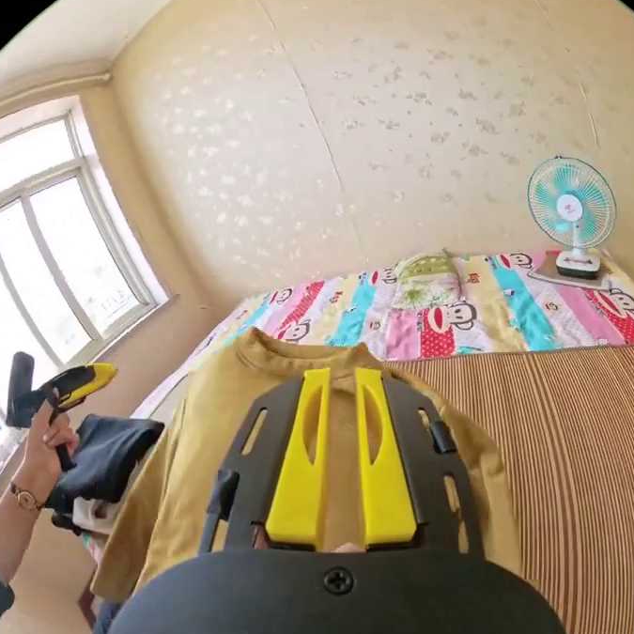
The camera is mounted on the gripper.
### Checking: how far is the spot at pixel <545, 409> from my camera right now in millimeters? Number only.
438

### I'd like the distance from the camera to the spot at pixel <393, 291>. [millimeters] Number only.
1290

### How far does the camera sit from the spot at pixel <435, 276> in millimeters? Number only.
1149

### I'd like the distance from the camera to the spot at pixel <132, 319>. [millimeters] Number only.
1810

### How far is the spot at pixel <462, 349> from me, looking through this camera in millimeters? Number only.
740

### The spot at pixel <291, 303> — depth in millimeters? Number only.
1611

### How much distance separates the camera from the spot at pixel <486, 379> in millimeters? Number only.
596

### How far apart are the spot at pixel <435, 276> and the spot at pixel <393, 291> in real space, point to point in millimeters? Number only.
226

